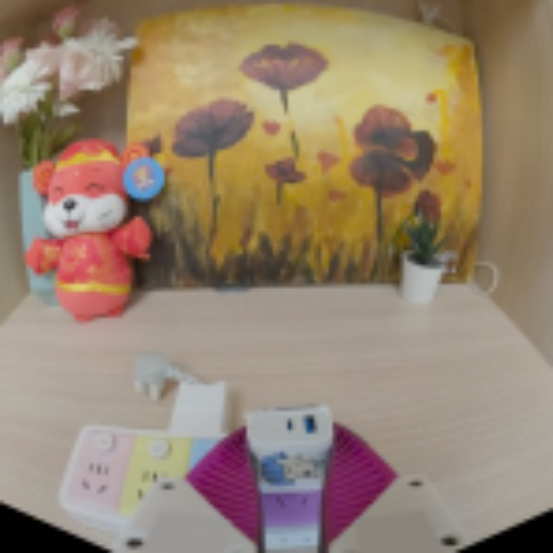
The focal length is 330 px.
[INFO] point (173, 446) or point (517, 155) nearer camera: point (173, 446)
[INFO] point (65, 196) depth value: 31.4 centimetres
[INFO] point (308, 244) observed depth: 41.9 centimetres
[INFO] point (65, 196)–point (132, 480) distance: 31.2 centimetres
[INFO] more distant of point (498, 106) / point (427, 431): point (498, 106)
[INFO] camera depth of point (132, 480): 15.7 centimetres
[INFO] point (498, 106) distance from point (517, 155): 8.2 centimetres
